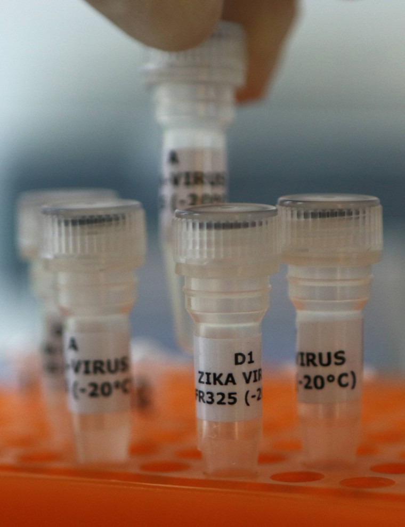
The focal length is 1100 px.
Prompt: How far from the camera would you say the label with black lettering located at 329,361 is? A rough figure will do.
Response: 6 inches from the camera.

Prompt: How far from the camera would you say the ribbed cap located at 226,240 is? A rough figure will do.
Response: 5 inches from the camera.

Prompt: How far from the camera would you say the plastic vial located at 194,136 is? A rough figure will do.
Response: 7 inches from the camera.

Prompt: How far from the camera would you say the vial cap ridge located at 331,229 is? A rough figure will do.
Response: 5 inches from the camera.

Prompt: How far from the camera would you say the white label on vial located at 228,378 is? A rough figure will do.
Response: 5 inches from the camera.

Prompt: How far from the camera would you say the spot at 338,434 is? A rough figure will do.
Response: 6 inches from the camera.

